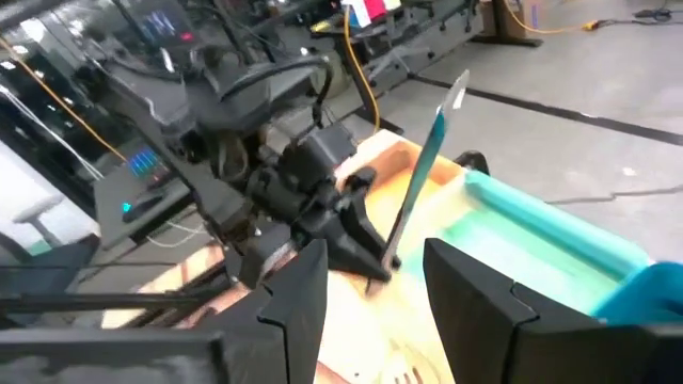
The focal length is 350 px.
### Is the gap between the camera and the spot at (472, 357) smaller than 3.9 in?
Yes

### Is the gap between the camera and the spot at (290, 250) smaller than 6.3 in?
No

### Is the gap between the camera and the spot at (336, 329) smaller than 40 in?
Yes

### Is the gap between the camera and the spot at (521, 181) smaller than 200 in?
Yes

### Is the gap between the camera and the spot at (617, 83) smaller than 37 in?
No

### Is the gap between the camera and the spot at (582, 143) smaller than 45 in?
No

